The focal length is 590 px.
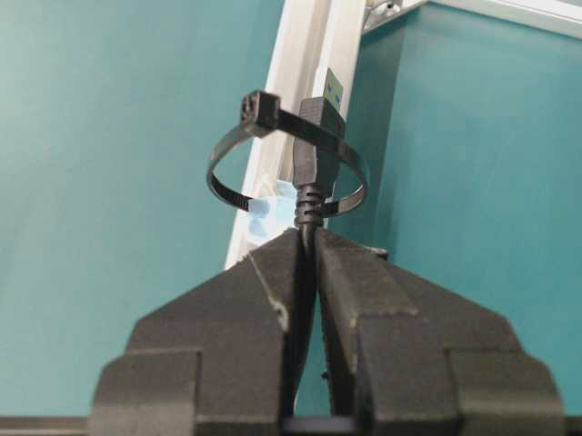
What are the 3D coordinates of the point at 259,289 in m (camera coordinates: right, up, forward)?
(-0.005, -0.011, 0.105)

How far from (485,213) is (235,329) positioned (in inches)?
6.59

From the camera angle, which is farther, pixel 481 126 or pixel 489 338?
pixel 481 126

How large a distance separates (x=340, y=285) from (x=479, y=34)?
0.185 metres

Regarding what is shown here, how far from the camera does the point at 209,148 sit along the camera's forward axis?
8.85 inches

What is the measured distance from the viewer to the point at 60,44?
0.230 metres

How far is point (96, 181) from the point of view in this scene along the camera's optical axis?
8.47 inches

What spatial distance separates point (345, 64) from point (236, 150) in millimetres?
51

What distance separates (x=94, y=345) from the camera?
0.198m

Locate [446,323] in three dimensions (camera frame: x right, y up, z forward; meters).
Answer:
(0.024, -0.015, 0.089)

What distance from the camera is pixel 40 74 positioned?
0.739ft

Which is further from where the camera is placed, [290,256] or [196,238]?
[196,238]

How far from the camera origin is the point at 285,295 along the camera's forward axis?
0.102 meters

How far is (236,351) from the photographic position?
0.081m

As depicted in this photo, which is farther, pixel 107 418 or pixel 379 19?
pixel 379 19

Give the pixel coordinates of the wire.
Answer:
(316, 154)

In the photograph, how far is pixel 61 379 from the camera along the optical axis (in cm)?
19.3

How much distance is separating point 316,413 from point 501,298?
8.2 centimetres
